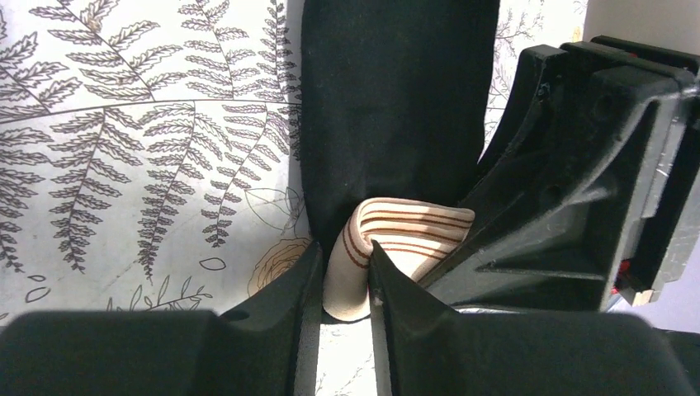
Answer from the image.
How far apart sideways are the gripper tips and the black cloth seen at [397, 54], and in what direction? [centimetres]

Roughly 2.1 cm right.

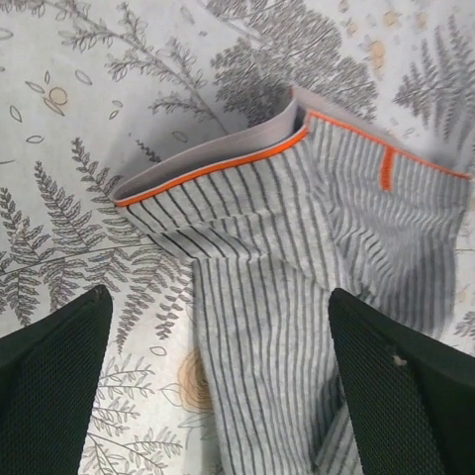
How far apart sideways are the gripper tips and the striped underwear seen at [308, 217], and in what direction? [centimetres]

Roughly 3.9 cm right.

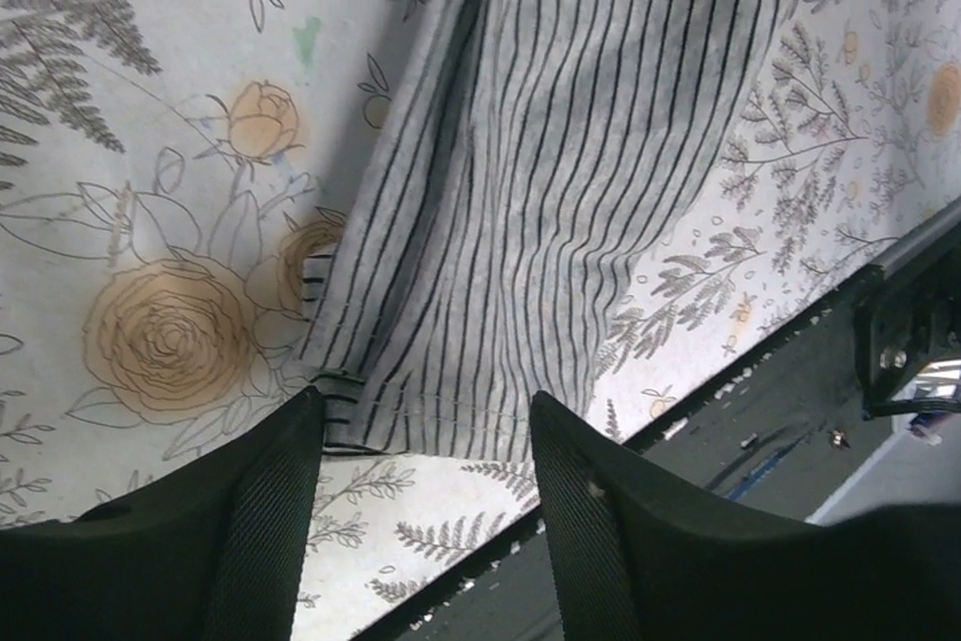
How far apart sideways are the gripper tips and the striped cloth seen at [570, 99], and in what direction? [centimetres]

Roughly 4.1 cm right.

